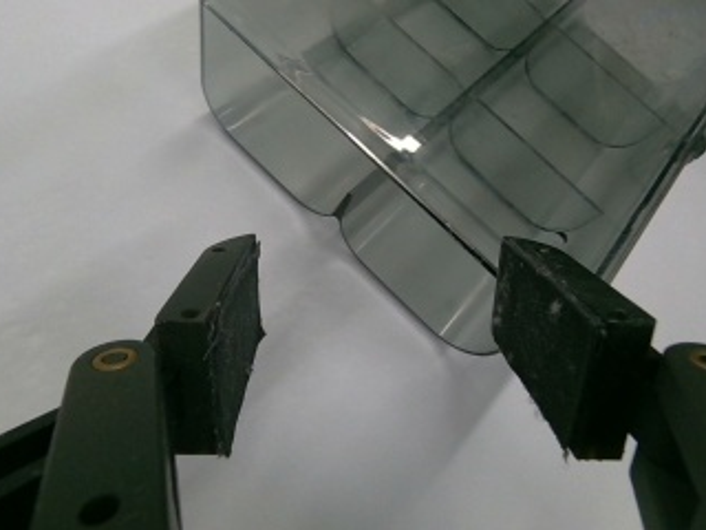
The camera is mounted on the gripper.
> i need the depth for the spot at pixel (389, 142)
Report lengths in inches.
6.8 inches
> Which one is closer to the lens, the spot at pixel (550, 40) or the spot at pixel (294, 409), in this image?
the spot at pixel (294, 409)
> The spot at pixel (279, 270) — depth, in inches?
5.7 inches
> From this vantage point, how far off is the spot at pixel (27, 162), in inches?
5.4 inches
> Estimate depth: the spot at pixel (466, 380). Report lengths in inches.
6.0 inches
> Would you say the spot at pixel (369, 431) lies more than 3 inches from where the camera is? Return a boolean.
true
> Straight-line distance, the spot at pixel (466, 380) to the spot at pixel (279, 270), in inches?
2.7 inches
